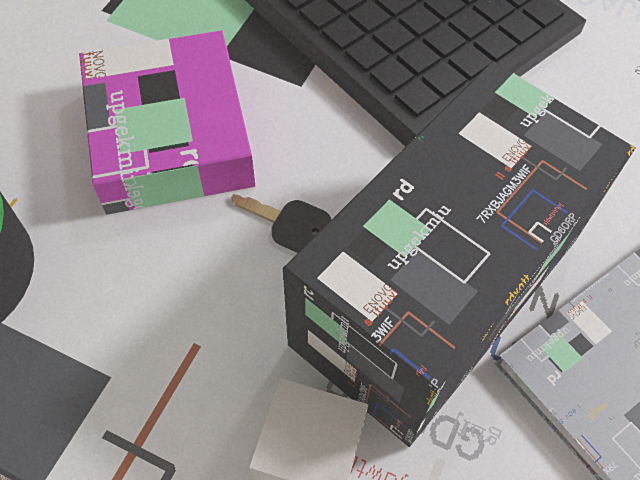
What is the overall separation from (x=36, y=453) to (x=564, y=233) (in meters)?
0.22

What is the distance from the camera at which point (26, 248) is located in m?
0.33

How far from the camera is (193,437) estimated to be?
0.30 meters

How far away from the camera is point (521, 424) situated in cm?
30.6

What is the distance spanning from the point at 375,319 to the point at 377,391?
0.144ft

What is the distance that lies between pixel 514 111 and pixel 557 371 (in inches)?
4.28

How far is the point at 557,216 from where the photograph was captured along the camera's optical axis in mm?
267

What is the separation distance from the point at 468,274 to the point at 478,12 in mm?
203

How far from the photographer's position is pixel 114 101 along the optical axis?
13.86 inches

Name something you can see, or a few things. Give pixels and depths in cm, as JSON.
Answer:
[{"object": "box", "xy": [447, 247], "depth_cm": 26.0}]

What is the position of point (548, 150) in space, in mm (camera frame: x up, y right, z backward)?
(34, 87, -282)

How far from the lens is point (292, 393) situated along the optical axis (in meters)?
0.28

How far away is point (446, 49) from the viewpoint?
0.39 metres

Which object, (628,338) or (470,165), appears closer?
(470,165)

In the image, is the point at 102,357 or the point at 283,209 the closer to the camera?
the point at 102,357

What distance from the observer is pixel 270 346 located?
321mm

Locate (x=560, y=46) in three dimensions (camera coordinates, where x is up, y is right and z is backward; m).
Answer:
(0.106, 0.132, -0.405)

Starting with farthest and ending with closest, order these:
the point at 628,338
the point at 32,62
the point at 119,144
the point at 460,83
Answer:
the point at 32,62 → the point at 460,83 → the point at 119,144 → the point at 628,338
